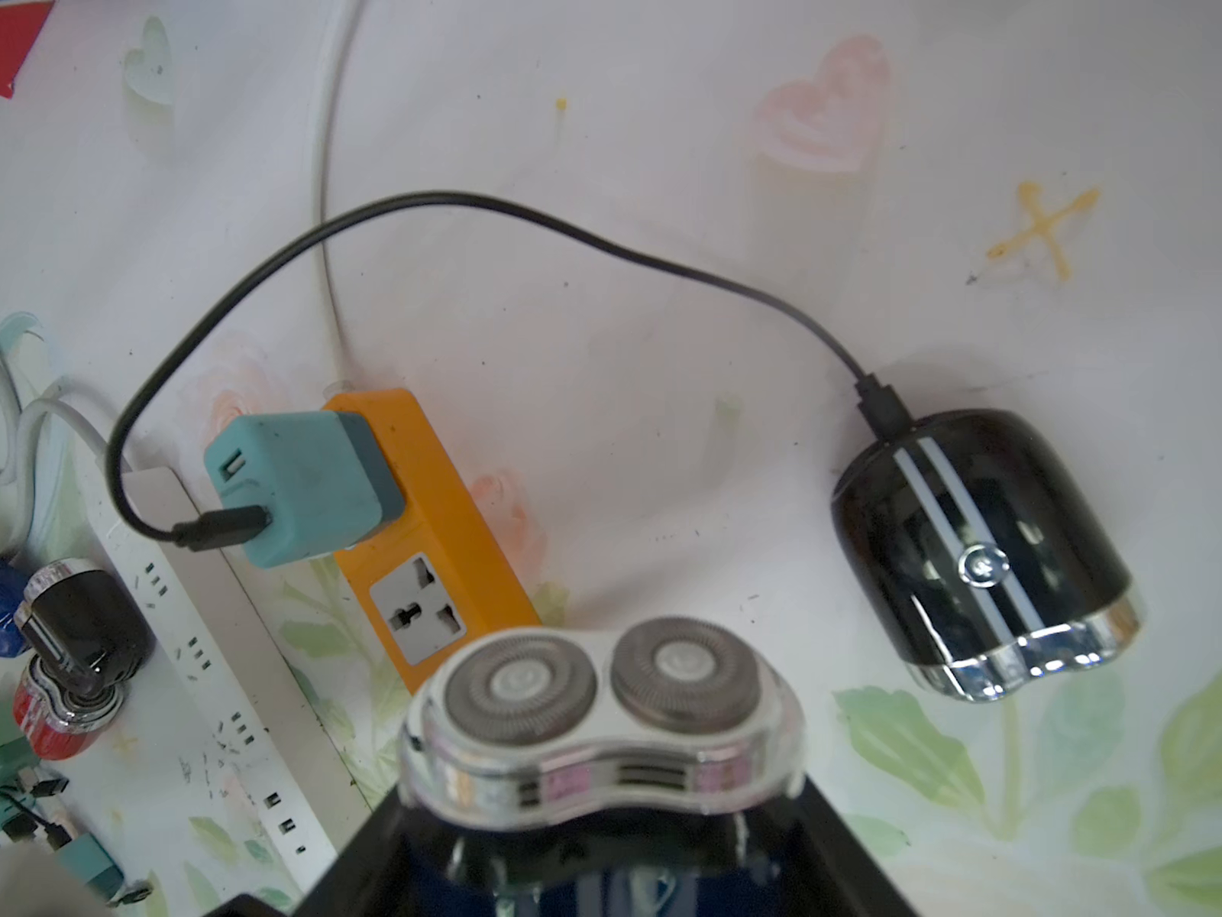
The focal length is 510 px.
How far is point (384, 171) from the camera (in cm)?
20.6
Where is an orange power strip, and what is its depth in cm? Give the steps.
Position in the image: (429, 575)
Endpoints: (338, 565), (468, 492)
Apparent size = sqrt((468 - 338)^2 + (565 - 492)^2) = 149 px
Actual size: about 5.8 cm
Distance from the camera = focal length * actual size / apparent size = 510 * 5.8 / 149 = 19.9 cm
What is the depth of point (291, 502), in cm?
15.1
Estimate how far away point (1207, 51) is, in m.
0.126
